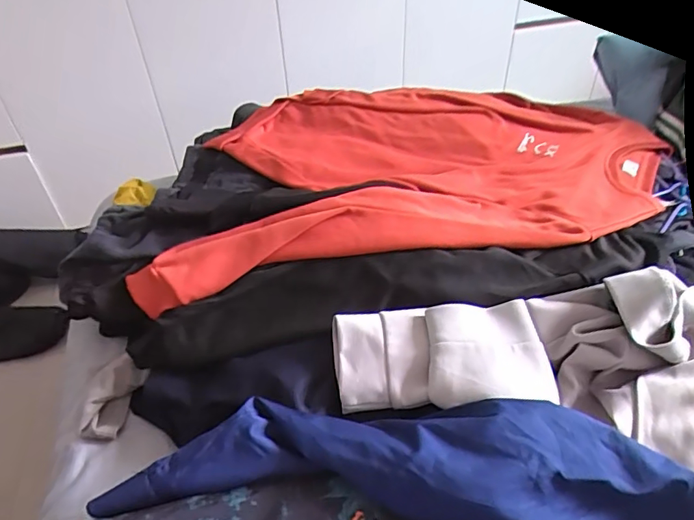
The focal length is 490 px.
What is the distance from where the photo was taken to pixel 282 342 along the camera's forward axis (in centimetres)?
56.2

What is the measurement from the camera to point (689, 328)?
0.543m

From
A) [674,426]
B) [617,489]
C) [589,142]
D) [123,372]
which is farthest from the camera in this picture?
[589,142]

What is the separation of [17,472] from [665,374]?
3.906ft

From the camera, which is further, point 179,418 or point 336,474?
point 179,418

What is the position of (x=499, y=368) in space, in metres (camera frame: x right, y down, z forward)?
(0.148, 0.105, 0.481)

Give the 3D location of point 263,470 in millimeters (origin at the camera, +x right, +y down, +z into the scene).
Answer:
(-73, 185, 435)

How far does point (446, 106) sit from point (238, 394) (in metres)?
0.612

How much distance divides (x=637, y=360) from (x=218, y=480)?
444mm

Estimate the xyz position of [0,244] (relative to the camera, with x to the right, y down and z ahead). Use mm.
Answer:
(-981, -45, 1402)

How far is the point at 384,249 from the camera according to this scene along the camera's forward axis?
598 mm

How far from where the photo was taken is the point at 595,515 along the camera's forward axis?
0.435 m

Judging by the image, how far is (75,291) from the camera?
63.8 cm

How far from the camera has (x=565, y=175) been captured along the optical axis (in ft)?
2.421

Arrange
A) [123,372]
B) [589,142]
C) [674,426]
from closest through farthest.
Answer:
1. [674,426]
2. [123,372]
3. [589,142]

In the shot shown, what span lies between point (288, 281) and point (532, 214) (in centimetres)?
33.6

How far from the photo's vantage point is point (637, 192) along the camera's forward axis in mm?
709

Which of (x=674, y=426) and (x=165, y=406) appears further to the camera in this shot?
(x=165, y=406)

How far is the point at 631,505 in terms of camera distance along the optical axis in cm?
43.2

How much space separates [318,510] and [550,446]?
208 millimetres

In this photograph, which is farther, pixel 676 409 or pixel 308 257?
pixel 308 257

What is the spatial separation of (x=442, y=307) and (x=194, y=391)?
0.291 meters

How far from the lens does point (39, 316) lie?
4.439ft
